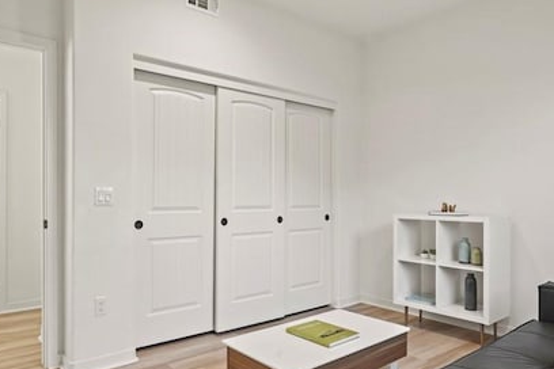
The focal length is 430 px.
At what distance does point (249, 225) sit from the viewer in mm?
3643

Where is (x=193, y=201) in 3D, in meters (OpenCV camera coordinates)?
(-0.65, 0.13, 3.33)

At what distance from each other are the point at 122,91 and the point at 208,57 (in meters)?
0.76

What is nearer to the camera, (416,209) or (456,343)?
(456,343)

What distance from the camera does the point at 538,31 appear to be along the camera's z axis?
335 centimetres

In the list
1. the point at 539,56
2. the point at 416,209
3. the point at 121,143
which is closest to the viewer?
the point at 121,143

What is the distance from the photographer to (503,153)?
3517 millimetres

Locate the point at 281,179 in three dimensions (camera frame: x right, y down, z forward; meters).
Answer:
(0.04, -0.04, 3.91)

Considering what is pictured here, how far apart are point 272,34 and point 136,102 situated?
139 centimetres

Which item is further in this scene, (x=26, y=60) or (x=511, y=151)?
(x=26, y=60)

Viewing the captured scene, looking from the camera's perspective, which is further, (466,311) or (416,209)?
(416,209)

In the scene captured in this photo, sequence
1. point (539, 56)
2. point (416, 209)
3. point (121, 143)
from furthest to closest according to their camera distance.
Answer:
point (416, 209) → point (539, 56) → point (121, 143)

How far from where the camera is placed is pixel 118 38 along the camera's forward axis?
112 inches

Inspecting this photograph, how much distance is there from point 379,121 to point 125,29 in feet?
8.53

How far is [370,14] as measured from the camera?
156 inches

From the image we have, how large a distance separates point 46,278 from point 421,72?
3530 millimetres

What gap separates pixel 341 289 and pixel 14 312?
3.20 m

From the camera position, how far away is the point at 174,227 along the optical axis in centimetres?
323

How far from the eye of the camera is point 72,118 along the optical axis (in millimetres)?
2643

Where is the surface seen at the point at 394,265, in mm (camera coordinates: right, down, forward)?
(1024, 709, 3818)

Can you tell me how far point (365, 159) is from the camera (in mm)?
4544

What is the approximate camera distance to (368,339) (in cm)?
237

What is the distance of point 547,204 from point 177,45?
296 centimetres
